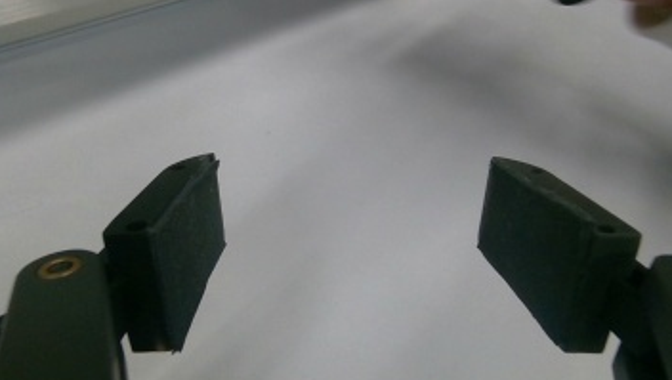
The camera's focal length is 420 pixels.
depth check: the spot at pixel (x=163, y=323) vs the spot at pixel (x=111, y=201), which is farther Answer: the spot at pixel (x=111, y=201)
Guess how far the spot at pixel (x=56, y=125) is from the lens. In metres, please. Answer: approximately 0.176 m
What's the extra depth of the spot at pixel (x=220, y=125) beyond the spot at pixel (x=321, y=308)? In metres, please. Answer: approximately 0.033 m
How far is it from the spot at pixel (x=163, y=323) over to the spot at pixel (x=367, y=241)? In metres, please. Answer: approximately 0.128 m
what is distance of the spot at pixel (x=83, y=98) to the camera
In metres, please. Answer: approximately 0.187 m
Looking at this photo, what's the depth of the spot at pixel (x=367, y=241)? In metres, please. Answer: approximately 0.195 m
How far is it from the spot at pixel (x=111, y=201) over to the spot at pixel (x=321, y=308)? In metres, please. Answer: approximately 0.096 m
